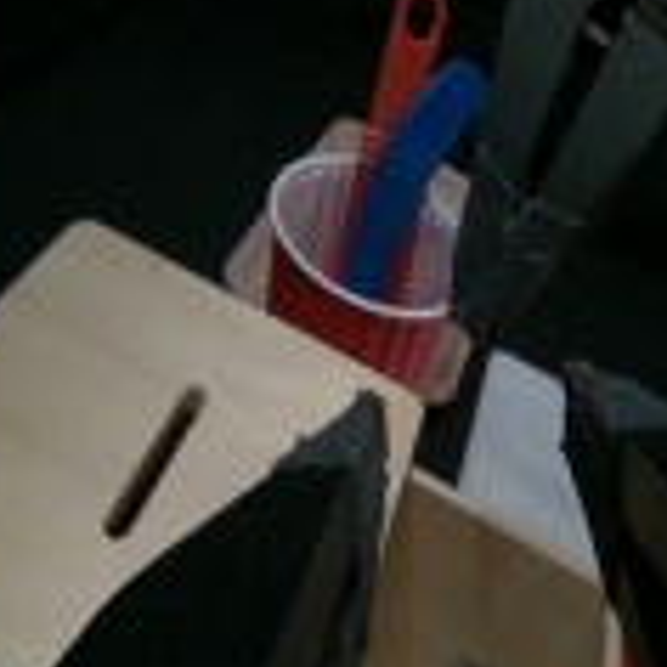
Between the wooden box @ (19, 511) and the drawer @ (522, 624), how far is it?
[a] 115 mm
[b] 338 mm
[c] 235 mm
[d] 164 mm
[d] 164 mm
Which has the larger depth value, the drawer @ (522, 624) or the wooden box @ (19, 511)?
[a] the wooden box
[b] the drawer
[b] the drawer
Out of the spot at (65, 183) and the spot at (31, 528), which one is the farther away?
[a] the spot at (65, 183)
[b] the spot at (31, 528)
[a] the spot at (65, 183)
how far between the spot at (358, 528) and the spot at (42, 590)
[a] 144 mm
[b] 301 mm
[a] 144 mm
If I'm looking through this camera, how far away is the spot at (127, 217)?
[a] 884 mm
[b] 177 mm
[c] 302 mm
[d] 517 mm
[d] 517 mm
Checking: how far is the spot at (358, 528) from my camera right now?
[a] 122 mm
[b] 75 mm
[a] 122 mm
